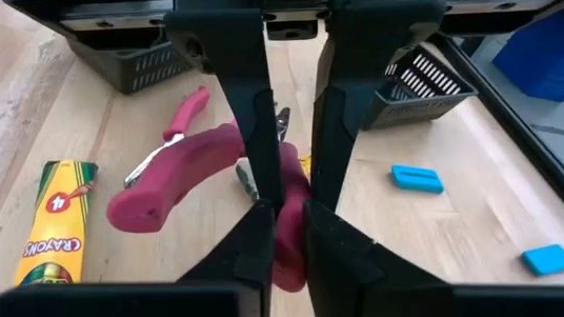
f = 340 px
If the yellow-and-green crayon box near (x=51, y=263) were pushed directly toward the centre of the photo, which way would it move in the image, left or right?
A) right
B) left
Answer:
A
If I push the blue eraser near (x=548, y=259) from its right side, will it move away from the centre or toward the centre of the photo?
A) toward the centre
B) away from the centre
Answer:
A
